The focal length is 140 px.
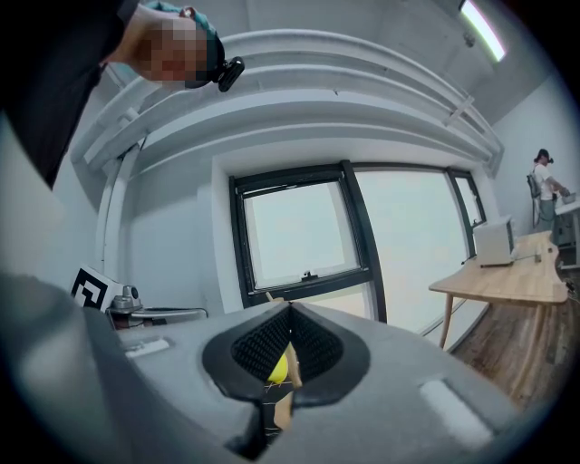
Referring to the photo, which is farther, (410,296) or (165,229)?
(410,296)

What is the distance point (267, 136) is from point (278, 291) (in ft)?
3.29

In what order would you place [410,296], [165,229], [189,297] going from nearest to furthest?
[189,297] < [165,229] < [410,296]

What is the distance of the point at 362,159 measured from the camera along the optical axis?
3.349 feet

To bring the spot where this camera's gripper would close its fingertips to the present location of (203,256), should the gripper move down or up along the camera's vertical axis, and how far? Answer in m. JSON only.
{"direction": "down", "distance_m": 0.064}

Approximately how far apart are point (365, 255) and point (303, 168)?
0.82 m

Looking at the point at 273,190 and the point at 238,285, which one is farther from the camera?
the point at 273,190

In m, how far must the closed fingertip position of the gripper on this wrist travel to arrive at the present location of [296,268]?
0.89

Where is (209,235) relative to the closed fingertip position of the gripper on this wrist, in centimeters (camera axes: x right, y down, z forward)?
(-40.2, -4.3, 51.3)

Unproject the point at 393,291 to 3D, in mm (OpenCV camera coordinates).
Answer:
(817, 469, 901)

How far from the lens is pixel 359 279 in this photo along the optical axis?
89.1 centimetres

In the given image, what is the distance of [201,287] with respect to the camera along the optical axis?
1.905 feet

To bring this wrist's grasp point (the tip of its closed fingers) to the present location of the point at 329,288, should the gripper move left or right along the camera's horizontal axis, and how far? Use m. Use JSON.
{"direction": "right", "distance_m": 0.262}

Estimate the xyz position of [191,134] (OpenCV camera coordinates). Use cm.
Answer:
(-68.7, -67.5, 68.8)

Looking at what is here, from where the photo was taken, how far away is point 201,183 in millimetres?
671

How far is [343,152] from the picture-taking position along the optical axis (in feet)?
3.00

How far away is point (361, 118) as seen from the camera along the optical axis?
80.1cm

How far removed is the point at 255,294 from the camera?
2.785 ft

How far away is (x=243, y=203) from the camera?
98.7 cm

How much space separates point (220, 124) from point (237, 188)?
1.536 ft

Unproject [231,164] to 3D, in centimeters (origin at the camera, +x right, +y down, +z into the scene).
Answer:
(-41.1, -46.7, 82.8)

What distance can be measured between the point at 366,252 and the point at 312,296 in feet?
1.65

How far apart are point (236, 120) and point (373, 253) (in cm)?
130.1

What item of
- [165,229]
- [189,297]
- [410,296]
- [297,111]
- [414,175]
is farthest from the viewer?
[414,175]

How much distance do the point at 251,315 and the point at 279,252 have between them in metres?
0.91

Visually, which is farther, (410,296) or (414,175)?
(414,175)

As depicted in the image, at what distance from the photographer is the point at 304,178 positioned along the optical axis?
986 mm
